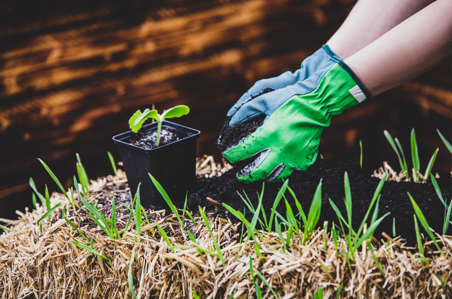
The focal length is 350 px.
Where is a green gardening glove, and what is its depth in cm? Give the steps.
Position in the image: (294, 122)
Edges: (237, 172), (351, 71)
Apparent size = √((351 − 237)² + (172 − 71)²) = 152 px
Actual size ≈ 20.6 cm
Distance = focal length × actual size ÷ apparent size = 350 × 20.6 ÷ 152 = 47.4 cm
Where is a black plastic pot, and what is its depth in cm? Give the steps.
Position in the image: (160, 166)
Edges: (124, 166), (195, 165)
Apparent size = √((195 − 124)² + (166 − 165)²) = 71 px
Actual size ≈ 10.0 cm
Distance = focal length × actual size ÷ apparent size = 350 × 10.0 ÷ 71 = 49.3 cm
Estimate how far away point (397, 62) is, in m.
0.430
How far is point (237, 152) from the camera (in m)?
0.475
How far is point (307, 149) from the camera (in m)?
0.481
